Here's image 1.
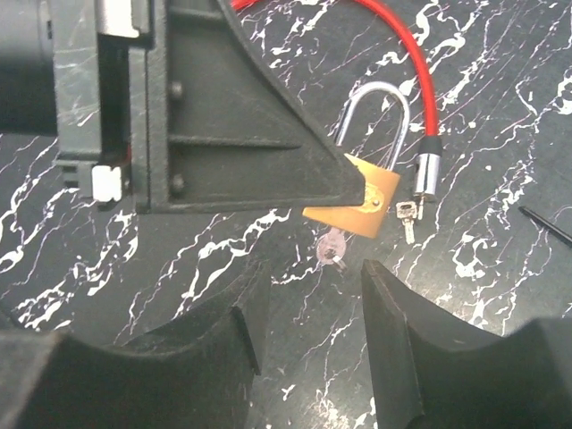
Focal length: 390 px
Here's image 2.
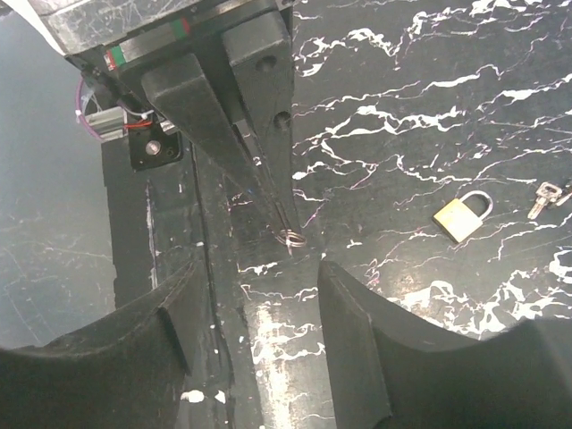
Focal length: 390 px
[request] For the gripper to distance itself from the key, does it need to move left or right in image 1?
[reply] Left.
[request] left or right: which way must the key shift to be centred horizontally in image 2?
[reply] Left.
